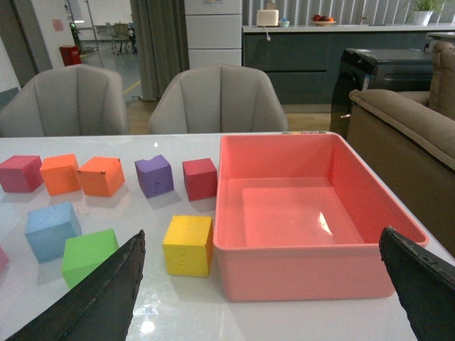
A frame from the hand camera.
lateral and vertical end effector move to the yellow cube (cm; positive means left and down):
+6.1, +19.9
side offset from the jaws to the blue block at (52, 224) (cm; use signs: + is left):
+27.0
approach-axis distance from the jaw tips to the yellow cube (cm):
21.0
axial distance tip to the blue block at (52, 224) (cm):
24.8
